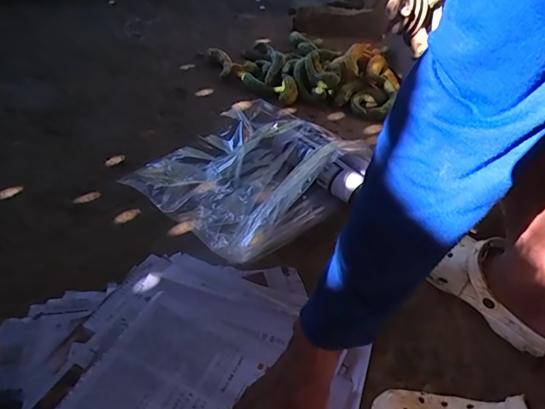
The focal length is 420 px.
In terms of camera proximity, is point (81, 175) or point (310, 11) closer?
point (81, 175)

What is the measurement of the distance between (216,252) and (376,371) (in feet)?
0.859

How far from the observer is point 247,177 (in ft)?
2.365

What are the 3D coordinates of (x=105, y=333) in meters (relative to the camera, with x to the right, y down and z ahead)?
(-0.197, 0.153, 0.504)

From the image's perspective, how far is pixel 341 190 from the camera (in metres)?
0.697

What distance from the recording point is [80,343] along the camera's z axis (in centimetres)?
49.1

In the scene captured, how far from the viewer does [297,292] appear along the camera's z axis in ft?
1.852

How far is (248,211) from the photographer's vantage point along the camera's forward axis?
631 millimetres

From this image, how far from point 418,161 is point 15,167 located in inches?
26.60

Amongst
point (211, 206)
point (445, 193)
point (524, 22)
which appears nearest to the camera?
point (524, 22)

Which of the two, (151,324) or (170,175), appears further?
(170,175)

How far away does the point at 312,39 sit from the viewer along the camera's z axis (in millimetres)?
1226

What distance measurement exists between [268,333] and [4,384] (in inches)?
11.22

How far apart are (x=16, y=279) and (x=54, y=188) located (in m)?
0.188

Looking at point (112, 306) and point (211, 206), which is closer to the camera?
point (112, 306)

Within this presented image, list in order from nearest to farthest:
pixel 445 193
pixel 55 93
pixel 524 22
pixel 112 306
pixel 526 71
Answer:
pixel 524 22 → pixel 526 71 → pixel 445 193 → pixel 112 306 → pixel 55 93

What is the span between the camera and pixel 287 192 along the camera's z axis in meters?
0.604

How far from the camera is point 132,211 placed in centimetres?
66.1

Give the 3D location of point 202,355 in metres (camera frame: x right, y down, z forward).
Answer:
(-0.080, 0.174, 0.484)

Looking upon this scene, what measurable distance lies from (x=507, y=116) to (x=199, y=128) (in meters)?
0.650

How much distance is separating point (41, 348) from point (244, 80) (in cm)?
72.7

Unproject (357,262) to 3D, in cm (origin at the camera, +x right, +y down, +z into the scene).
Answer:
(7.1, 4.9, 34.7)

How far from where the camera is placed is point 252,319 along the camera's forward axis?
1.721ft
